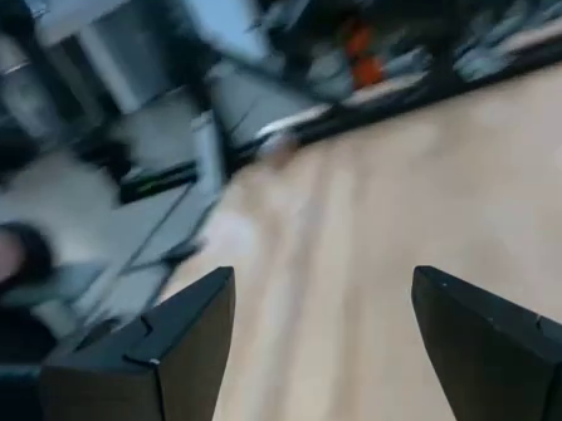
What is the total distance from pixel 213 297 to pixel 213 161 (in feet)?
1.916

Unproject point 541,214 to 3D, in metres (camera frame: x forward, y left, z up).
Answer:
(0.324, -0.211, -0.003)

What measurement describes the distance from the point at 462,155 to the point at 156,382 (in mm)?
458

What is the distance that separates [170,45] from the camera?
61.0 cm

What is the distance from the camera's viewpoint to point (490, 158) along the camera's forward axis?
0.420 metres

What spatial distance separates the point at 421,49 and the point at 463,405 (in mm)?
577

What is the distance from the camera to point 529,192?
13.84 inches

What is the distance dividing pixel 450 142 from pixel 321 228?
19.2cm

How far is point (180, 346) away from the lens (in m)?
0.066

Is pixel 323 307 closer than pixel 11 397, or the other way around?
pixel 11 397

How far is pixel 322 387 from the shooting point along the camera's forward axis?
0.899ft

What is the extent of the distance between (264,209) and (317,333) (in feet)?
0.820

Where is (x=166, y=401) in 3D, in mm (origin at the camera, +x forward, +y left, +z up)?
(62, 18, -29)

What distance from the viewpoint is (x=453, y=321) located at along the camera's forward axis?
84 mm

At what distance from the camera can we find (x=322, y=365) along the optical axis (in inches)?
11.42

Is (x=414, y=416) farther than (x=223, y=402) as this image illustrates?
No

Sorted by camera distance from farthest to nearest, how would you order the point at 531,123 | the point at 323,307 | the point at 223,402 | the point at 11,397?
the point at 531,123 → the point at 323,307 → the point at 223,402 → the point at 11,397

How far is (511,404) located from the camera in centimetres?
6.7

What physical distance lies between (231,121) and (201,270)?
306 millimetres

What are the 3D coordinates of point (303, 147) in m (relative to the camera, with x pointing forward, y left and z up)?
(0.672, -0.038, 0.104)

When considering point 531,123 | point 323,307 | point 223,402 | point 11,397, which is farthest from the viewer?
point 531,123

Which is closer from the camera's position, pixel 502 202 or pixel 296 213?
pixel 502 202

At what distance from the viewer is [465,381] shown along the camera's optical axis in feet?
0.263
